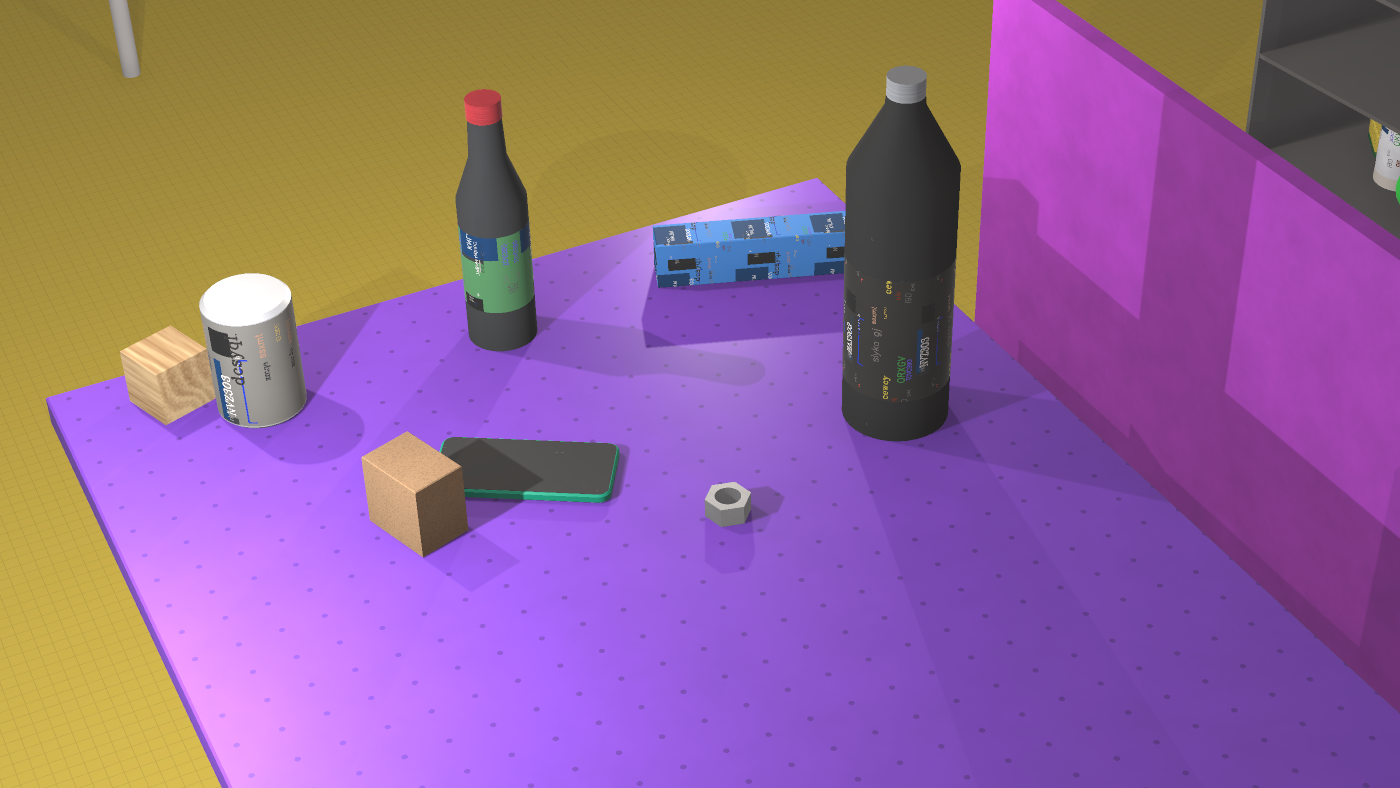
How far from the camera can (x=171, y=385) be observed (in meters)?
1.886

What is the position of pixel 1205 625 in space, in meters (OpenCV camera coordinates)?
(0.370, 0.169, 1.673)

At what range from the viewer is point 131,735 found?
247.0cm

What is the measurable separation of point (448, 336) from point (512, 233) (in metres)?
0.134

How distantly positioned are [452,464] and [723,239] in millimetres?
403

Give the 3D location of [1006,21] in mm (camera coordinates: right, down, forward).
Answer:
(293, -356, 2188)

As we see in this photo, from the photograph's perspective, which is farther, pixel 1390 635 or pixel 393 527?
pixel 1390 635

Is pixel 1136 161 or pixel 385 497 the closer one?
pixel 385 497

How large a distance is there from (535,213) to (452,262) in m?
0.168

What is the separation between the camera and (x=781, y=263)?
6.718ft

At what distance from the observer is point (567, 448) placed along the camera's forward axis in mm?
1848

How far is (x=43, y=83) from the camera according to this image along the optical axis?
12.048 ft

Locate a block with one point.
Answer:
[168, 375]

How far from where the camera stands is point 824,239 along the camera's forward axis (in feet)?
6.685

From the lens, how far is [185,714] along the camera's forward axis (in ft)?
8.184

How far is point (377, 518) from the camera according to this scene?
5.839 ft

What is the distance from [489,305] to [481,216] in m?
0.089

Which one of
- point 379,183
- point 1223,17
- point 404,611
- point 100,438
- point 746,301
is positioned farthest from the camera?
point 1223,17

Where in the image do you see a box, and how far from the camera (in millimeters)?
(415, 493), 1716 millimeters
